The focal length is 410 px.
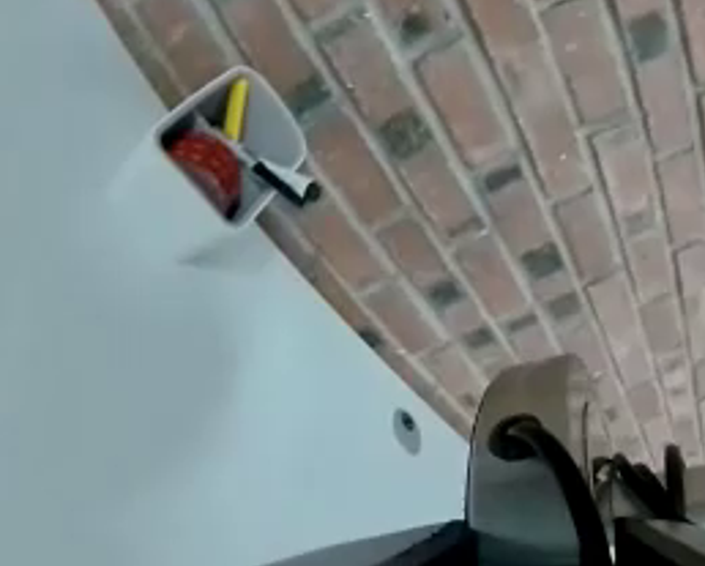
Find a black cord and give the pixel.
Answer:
(577, 499)

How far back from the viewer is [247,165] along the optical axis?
339 millimetres

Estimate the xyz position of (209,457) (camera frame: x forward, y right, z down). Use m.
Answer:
(0.285, -0.103, 0.113)

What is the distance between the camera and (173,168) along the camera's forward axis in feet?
0.94

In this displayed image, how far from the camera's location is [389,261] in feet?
1.50

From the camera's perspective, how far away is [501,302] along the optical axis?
1.522 ft

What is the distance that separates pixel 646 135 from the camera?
31.6 centimetres

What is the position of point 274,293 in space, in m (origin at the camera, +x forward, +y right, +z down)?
(0.420, -0.074, 0.010)

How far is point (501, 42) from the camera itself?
1.014 feet

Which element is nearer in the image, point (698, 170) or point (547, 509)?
point (547, 509)

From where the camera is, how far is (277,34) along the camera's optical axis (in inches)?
13.59

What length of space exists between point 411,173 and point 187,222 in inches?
7.77

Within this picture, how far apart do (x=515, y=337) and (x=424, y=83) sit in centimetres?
31.9

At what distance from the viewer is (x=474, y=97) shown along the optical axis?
340mm

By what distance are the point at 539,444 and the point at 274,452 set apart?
0.28 metres

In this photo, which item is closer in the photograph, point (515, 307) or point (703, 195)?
point (703, 195)

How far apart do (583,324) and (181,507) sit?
457 mm

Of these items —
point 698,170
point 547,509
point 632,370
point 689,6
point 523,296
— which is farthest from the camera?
point 632,370
